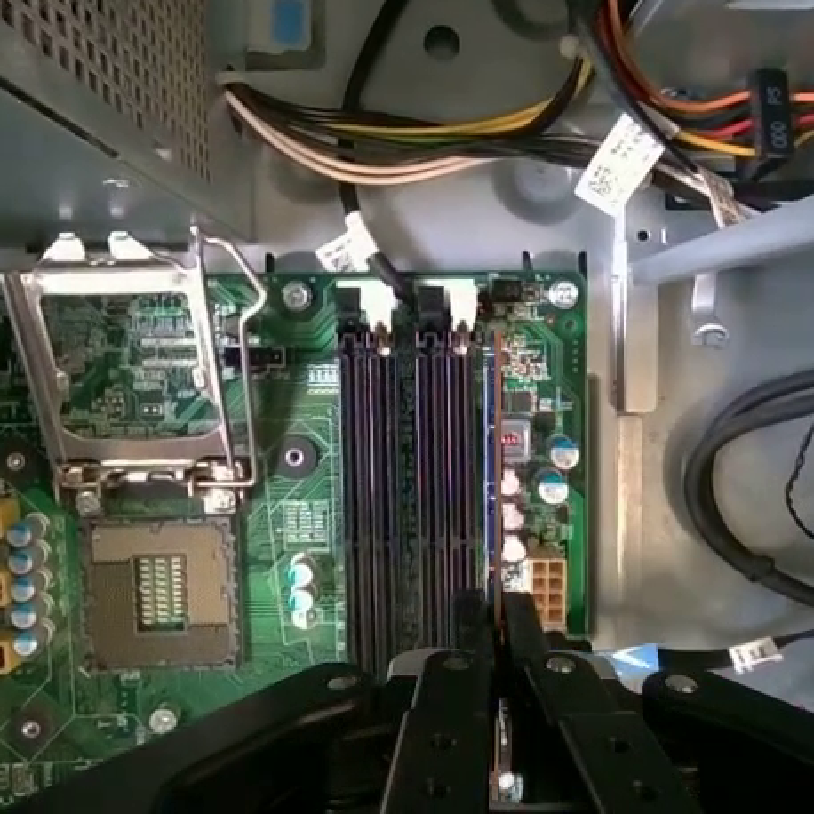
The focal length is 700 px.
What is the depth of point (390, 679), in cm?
11.7
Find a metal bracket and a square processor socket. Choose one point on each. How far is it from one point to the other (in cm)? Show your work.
Metal bracket: pixel (91, 466), depth ~ 18.3 cm
Square processor socket: pixel (162, 574), depth ~ 19.0 cm
Gap in the image plane ~ 3.4 cm
Depth gap = 19.0 - 18.3 = 0.7 cm
Straight-line distance = sqrt(gap in the image plane**2 + depth gap**2) = sqrt(3.4**2 + 0.7**2) = 3.5 cm
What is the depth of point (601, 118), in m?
0.192
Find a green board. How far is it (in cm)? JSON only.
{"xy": [63, 715], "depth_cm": 19.3}
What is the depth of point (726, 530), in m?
0.209
